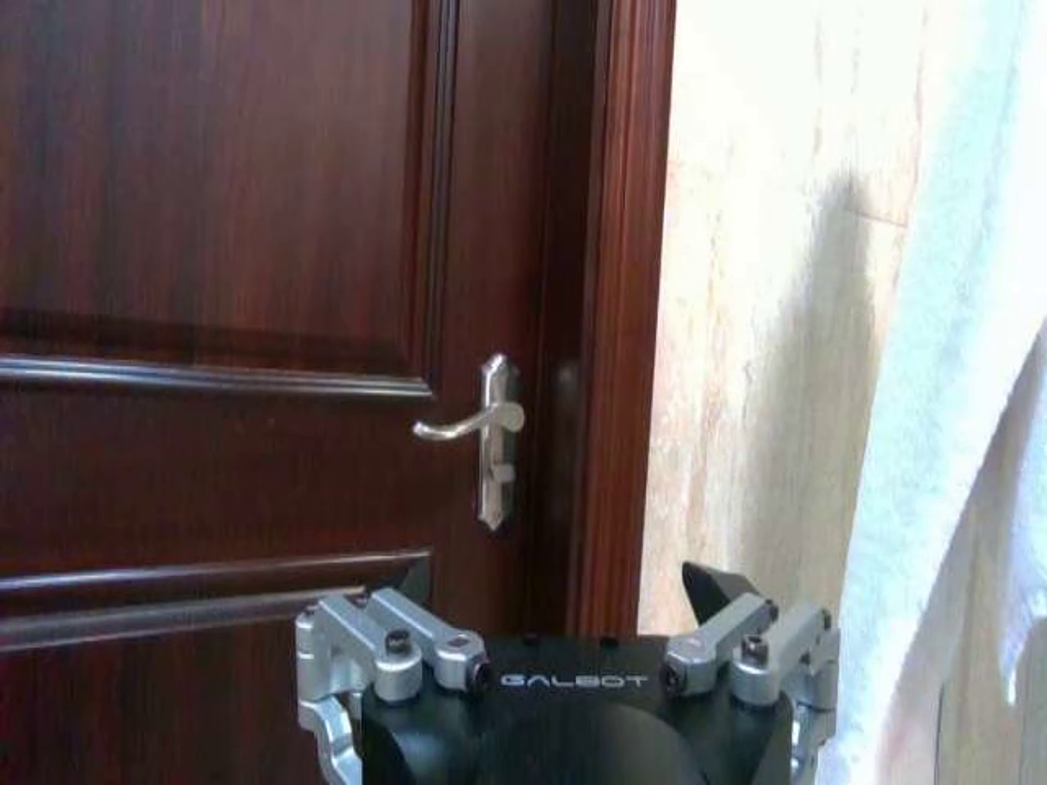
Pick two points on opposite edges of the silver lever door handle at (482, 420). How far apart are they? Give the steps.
Physical span ≈ 11.8 cm
Endpoints: (412, 429), (524, 415)
Span in the image = √((524 − 412)² + (429 − 415)²) = 113 px
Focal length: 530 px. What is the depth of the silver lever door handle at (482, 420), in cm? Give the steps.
Distance = focal length × physical span / span in the image = 530 × 11.8 / 113 = 55.3 cm
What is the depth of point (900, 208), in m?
0.72
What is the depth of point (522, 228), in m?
0.60
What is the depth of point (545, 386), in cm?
59.8
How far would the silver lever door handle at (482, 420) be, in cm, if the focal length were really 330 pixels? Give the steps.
Distance = focal length × physical span / span in the image = 330 × 11.8 / 113 = 34.5 cm
